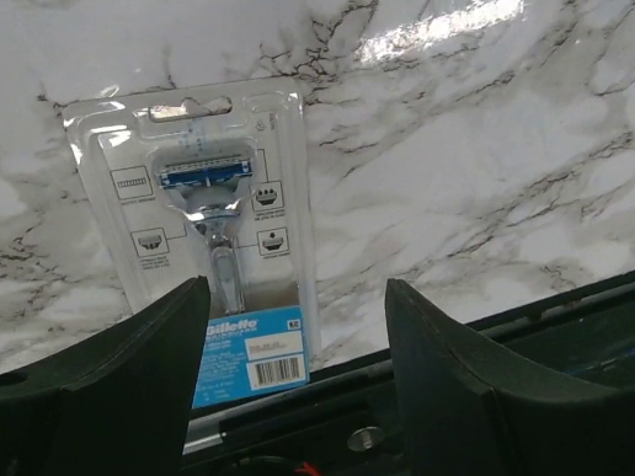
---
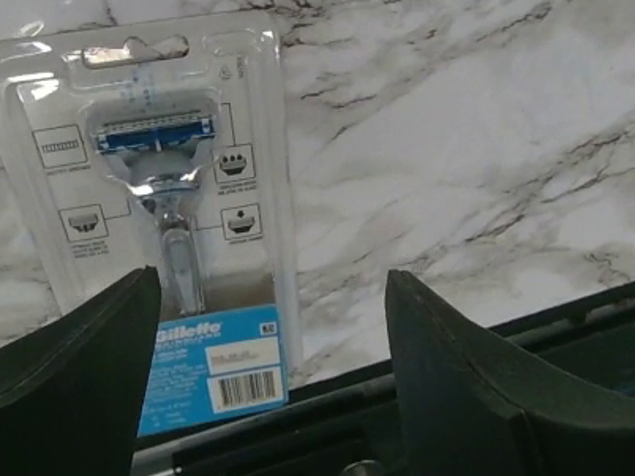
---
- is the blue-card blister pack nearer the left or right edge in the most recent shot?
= left
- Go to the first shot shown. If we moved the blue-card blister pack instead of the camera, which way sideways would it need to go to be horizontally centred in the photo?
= right
